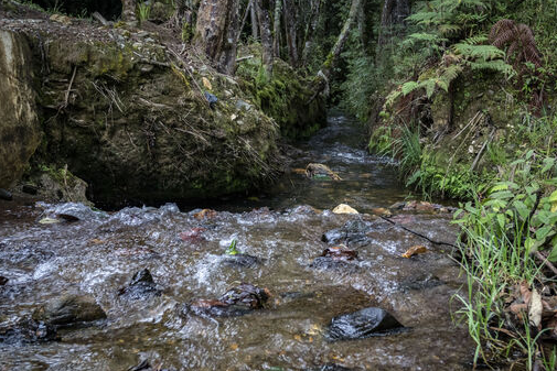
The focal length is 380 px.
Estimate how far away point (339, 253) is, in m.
2.91
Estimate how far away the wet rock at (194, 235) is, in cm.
326.6
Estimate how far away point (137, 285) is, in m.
2.31
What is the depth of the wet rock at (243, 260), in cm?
281.2
